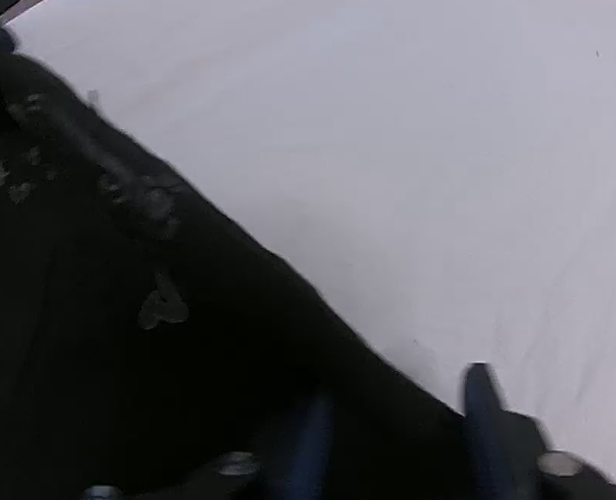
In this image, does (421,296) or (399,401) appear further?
(421,296)

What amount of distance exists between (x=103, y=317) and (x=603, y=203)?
0.724 feet

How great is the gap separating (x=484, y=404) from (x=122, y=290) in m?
0.120

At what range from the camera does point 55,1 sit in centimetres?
22.2

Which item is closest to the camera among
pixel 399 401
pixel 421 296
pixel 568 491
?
pixel 568 491

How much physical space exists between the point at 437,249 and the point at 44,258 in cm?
15.0

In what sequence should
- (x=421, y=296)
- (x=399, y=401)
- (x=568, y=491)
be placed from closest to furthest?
(x=568, y=491), (x=399, y=401), (x=421, y=296)

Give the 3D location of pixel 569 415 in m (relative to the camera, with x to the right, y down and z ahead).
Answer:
(0.100, 0.066, 0.156)

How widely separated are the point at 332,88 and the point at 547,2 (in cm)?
17.1

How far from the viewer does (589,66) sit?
8.99 inches

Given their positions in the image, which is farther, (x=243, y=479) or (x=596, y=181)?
(x=596, y=181)

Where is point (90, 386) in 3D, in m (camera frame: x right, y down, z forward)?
(-0.073, 0.044, 0.140)

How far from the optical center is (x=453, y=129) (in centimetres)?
20.2

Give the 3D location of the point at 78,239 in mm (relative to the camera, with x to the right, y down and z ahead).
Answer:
(-85, -4, 159)

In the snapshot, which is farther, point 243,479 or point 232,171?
point 232,171

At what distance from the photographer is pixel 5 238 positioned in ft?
0.506

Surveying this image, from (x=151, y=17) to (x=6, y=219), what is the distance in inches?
5.01

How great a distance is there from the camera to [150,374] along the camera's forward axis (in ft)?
0.469

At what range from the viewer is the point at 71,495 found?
0.400 ft

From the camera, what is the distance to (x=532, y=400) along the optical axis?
157mm

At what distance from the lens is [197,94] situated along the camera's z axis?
198 mm

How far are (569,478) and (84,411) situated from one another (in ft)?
0.454

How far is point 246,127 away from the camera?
192mm
